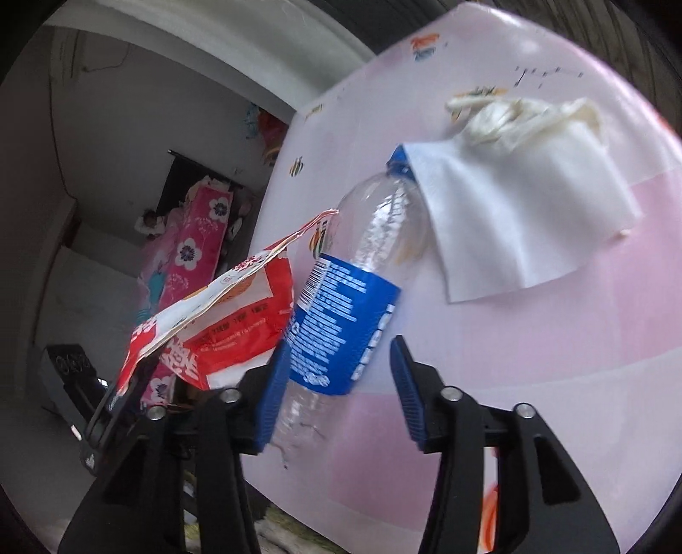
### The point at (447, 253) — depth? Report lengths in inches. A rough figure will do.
~7 inches.

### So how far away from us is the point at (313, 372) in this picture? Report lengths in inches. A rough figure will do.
~6 inches.

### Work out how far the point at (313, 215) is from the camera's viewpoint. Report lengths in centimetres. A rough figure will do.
~32 centimetres.

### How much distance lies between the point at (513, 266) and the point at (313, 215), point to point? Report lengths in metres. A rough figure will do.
~0.24 metres.

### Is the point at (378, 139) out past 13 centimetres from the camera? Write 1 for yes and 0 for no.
1

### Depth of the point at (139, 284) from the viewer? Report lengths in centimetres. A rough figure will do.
~205 centimetres.

